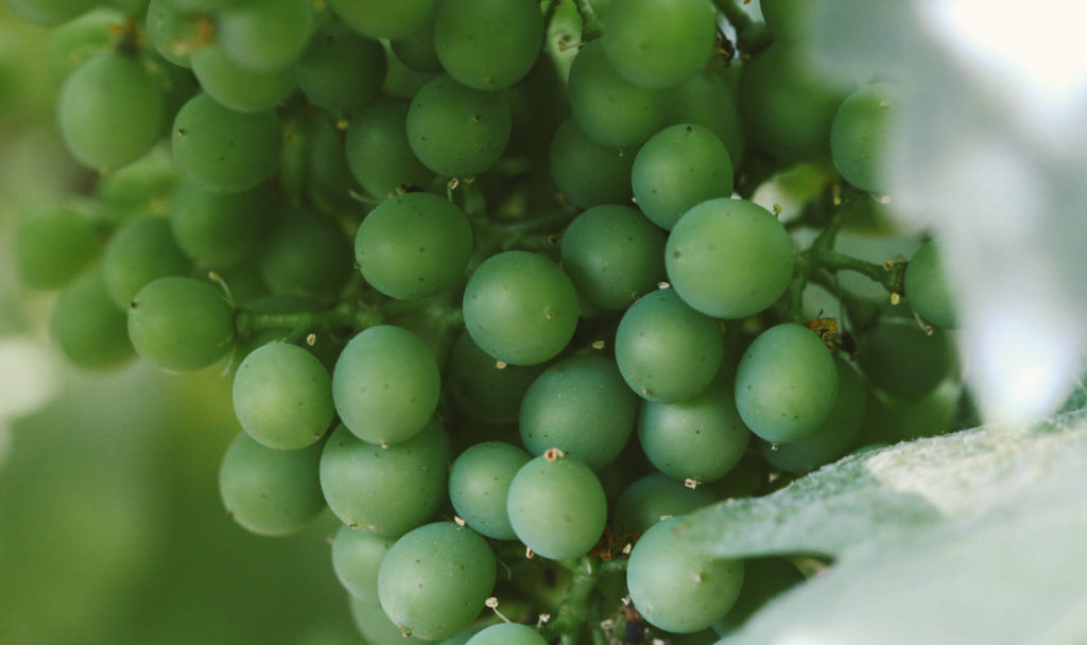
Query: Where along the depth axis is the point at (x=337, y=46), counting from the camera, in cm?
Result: 15.2 centimeters
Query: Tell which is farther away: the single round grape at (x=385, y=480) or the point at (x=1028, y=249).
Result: The single round grape at (x=385, y=480)
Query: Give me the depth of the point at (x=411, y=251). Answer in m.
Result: 0.144 meters
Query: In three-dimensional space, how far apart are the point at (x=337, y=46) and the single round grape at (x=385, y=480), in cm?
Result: 4.4 centimeters
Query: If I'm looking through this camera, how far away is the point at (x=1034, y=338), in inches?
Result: 4.1 inches
